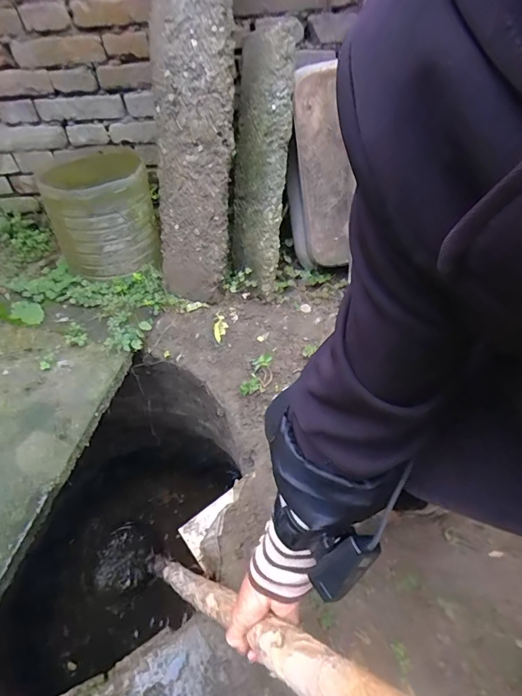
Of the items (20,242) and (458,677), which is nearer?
(458,677)

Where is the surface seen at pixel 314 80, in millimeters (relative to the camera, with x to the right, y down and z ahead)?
(110, -556, 895)

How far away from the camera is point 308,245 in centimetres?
107.0

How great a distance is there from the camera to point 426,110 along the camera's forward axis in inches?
6.06

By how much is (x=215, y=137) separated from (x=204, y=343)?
0.46 metres

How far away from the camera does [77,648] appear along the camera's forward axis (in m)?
1.27

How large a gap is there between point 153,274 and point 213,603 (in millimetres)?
787

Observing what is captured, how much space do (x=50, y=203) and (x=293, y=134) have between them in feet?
1.80

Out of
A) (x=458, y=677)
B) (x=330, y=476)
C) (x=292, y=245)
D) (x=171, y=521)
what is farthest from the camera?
(x=171, y=521)

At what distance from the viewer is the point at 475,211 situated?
14.7cm

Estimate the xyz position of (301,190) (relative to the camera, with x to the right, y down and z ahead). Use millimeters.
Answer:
(96, -376, 1033)

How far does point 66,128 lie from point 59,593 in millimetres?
1321

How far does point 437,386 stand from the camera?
0.27 m

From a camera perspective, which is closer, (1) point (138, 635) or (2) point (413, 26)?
(2) point (413, 26)

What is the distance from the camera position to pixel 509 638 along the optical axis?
58.0 cm

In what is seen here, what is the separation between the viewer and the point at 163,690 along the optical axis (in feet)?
1.94

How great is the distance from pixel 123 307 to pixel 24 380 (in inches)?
10.79

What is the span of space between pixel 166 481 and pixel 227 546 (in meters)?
0.96

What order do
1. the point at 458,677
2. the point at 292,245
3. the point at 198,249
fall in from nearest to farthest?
the point at 458,677 → the point at 198,249 → the point at 292,245

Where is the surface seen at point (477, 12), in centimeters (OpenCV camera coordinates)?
(7.0, -10.8, 13.9)

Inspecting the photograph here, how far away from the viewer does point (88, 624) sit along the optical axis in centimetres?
130.9

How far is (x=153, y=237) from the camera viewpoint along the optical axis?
1.10 meters

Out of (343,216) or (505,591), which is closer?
(505,591)
